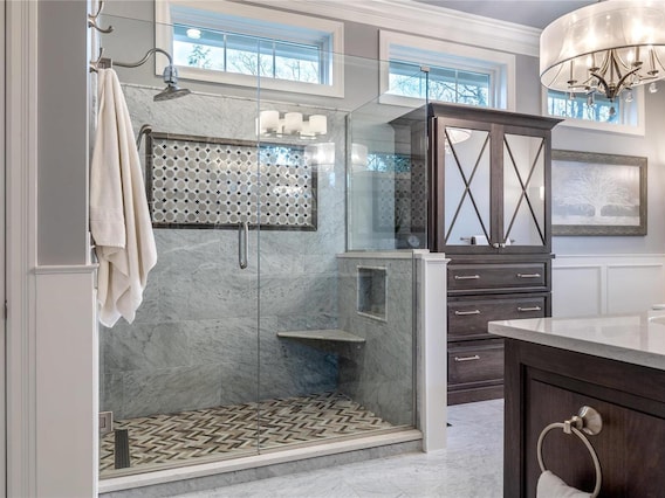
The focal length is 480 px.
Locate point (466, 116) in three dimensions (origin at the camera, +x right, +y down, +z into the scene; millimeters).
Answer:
(932, -924, 3379)

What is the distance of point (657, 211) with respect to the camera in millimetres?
4608

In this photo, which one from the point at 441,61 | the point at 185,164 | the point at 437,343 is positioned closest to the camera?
the point at 437,343

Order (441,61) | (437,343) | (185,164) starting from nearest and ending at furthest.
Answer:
(437,343), (185,164), (441,61)

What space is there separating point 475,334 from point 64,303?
267cm

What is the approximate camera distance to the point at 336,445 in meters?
2.46

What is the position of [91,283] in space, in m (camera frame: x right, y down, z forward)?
(-0.73, 0.10, 1.46)

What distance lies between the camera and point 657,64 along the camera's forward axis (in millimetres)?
2310

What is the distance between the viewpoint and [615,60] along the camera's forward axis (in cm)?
236

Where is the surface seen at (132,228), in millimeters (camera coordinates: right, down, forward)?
(-688, -71, 1658)

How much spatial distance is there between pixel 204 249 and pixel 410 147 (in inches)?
59.3

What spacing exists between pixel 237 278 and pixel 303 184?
84cm

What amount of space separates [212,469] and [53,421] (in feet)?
3.15

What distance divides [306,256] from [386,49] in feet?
5.48

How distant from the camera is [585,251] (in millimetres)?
4267

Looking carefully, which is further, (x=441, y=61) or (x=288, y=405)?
(x=441, y=61)

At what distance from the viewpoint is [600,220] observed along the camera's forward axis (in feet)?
14.2

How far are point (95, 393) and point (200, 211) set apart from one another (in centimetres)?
183

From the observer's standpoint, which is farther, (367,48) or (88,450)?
(367,48)

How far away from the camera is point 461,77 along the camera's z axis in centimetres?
402

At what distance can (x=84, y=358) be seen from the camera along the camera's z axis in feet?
4.76

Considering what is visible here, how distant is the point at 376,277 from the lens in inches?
123

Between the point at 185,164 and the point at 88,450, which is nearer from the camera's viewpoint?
the point at 88,450
